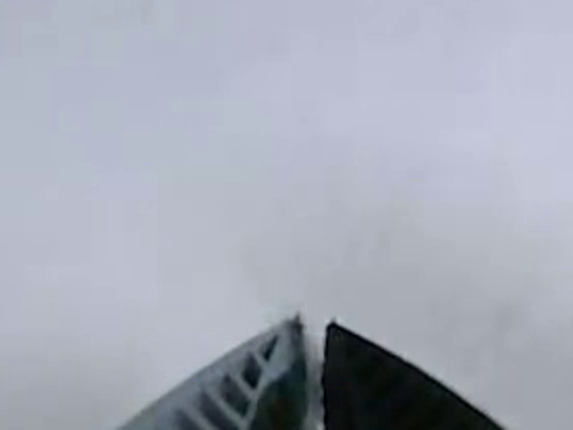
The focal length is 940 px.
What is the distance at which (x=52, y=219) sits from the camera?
0.299 m

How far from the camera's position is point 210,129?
1.034 ft

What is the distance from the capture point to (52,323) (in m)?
0.274

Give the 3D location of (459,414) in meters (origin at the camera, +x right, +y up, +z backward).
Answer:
(0.021, -0.024, -0.113)

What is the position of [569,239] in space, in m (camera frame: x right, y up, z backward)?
(0.082, -0.007, -0.267)

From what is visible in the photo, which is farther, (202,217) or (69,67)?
(69,67)

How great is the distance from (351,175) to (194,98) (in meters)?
0.067

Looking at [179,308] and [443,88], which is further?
[443,88]

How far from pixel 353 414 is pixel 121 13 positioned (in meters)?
0.273

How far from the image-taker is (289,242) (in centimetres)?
28.1

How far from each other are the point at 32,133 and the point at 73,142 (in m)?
0.016

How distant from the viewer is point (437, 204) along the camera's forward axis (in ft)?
0.925

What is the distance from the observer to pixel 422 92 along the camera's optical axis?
1.030 feet

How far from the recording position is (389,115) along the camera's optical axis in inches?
12.15

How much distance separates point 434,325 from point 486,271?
2.3 centimetres

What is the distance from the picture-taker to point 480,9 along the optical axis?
0.338 m

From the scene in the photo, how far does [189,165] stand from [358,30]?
3.29 inches

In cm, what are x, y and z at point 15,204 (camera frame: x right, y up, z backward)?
(-8.5, 0.4, -30.4)

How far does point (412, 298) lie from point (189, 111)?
0.108 meters

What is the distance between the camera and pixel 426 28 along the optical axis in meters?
0.335

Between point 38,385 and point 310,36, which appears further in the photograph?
point 310,36
